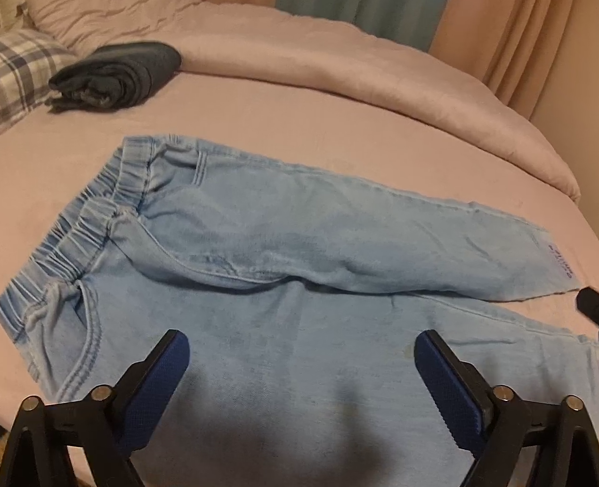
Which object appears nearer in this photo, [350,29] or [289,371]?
[289,371]

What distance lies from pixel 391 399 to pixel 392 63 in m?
0.85

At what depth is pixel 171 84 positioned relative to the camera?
487mm

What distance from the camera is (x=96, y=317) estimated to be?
0.508 feet

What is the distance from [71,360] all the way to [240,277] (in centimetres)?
13.3

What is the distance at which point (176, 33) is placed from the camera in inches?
21.04

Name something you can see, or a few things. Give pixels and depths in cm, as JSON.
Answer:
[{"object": "bunched pink duvet", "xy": [352, 68], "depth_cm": 54.3}, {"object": "bed", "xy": [68, 190], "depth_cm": 24.2}]

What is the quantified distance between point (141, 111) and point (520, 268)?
59.5 cm

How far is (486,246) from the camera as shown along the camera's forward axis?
0.33 metres

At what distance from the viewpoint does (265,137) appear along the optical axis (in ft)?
1.27

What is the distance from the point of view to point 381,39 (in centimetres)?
96.9

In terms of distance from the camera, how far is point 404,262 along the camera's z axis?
238 mm

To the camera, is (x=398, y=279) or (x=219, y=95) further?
(x=219, y=95)

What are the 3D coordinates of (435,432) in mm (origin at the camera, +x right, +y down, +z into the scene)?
(99, 137, 162)

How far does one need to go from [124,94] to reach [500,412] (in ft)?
1.83

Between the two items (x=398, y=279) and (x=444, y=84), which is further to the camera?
(x=444, y=84)

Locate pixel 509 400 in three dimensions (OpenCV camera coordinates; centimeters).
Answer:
(5.9, 4.4, 5.8)

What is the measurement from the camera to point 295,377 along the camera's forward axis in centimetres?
17.7
